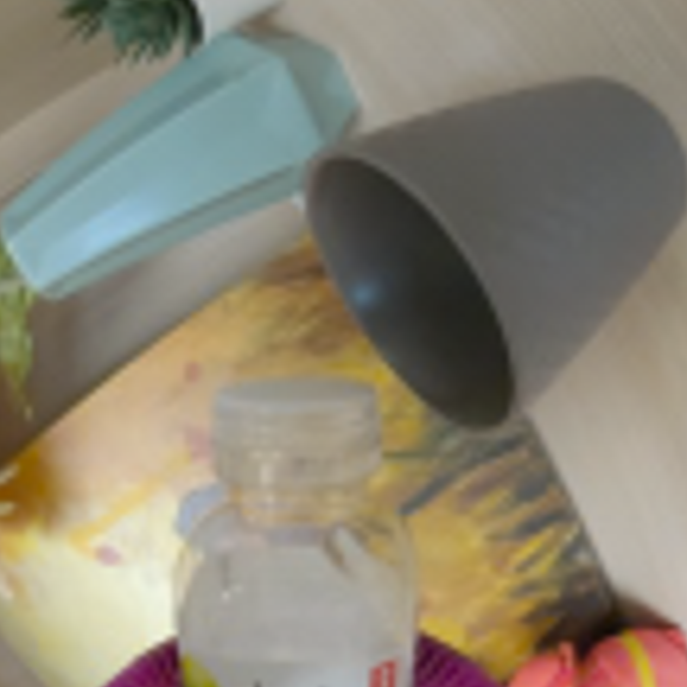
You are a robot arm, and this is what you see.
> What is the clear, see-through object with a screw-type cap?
A plastic bottle
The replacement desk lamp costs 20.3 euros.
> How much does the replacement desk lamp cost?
20.3 euros
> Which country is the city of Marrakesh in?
Marrakesh is in Morocco.
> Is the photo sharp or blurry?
The photo is rather blurry, with soft edges and little fine detail.
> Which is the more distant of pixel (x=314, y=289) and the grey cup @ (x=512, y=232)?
pixel (x=314, y=289)
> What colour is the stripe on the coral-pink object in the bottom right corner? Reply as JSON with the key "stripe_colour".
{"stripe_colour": "yellow"}
